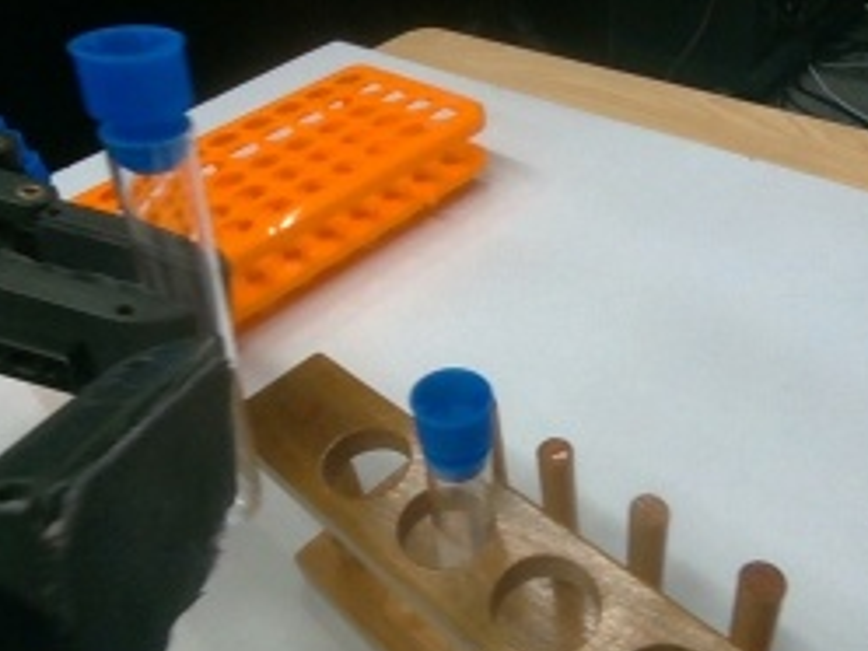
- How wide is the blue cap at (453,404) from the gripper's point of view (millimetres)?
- I'd put it at 14mm.
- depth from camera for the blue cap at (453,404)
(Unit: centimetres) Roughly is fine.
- Roughly 15cm from the viewpoint.
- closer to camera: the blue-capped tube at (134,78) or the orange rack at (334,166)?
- Closer: the blue-capped tube
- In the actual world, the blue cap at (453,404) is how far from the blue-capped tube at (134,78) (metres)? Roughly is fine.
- Straight line: 0.08m.
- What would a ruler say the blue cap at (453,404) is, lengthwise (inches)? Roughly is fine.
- That's around 1in.
